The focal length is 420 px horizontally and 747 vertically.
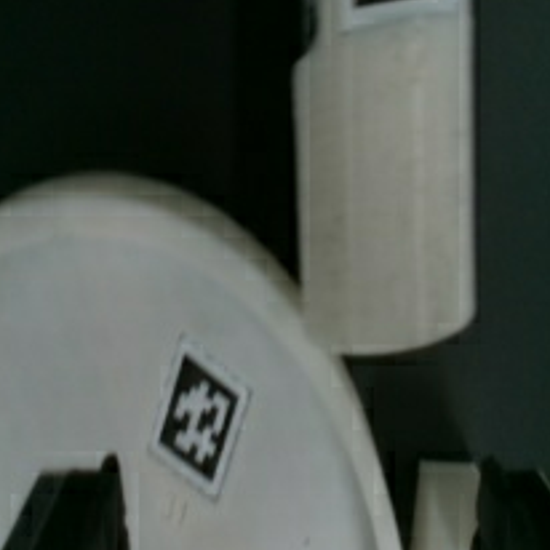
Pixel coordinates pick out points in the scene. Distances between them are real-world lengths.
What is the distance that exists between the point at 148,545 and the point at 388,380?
3.49 inches

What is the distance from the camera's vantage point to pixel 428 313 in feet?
0.31

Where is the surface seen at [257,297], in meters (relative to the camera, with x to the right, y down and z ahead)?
(-0.005, 0.004, 0.117)

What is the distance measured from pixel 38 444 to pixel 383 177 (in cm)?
11.9

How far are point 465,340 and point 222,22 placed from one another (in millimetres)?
98

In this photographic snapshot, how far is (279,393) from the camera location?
13.7cm

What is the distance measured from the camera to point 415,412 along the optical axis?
0.15 metres

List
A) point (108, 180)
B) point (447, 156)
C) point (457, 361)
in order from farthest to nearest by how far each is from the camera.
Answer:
point (457, 361), point (108, 180), point (447, 156)

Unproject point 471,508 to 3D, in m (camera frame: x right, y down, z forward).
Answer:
(0.065, 0.044, 0.142)

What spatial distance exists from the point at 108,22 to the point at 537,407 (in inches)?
6.22

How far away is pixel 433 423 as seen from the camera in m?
0.15

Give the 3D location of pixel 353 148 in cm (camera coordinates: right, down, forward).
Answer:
(1.8, -1.6, 9.4)

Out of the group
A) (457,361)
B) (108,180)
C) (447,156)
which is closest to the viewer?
(447,156)

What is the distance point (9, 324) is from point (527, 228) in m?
0.17

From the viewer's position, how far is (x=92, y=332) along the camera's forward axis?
5.18 inches

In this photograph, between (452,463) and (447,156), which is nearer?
(447,156)

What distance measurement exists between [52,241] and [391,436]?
0.12 metres

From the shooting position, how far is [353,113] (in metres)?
0.09

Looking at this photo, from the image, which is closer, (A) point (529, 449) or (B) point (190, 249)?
(B) point (190, 249)

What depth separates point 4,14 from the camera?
119mm

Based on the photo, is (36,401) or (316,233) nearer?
(316,233)

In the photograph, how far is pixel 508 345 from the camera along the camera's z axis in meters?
0.14

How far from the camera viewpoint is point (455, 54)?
0.09 meters
